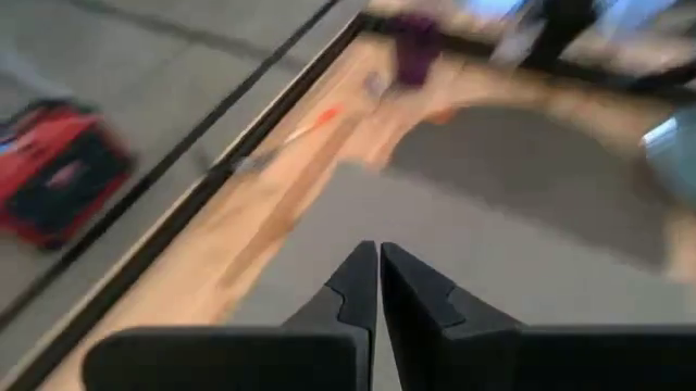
From the viewpoint of this photo, the spot at (x=335, y=124) is 22.9 inches away.
From where the picture was taken, the spot at (x=197, y=53) is about 95.6 inches away.
The camera is separated from the spot at (x=401, y=289) by 3.1 inches.
Straight-line distance, the spot at (x=166, y=322) to the spot at (x=152, y=143): 72.4 inches.
The distance from the camera to the spot at (x=337, y=131) is 22.6 inches.
By my estimate, the spot at (x=152, y=143) is 77.4 inches from the camera.
In this photo, of the spot at (x=166, y=322) and the spot at (x=392, y=130), the one closer to the camera is the spot at (x=166, y=322).
